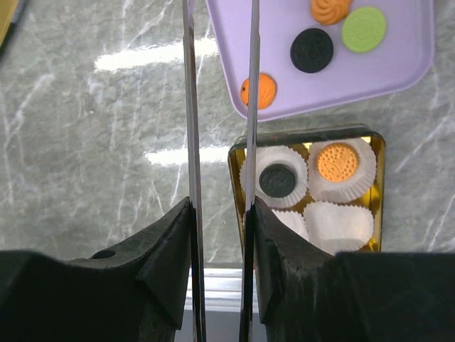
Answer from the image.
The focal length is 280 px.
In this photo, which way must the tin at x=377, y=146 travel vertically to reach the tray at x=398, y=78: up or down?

up

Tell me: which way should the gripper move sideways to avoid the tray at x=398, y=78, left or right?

left

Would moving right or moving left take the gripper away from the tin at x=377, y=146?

left

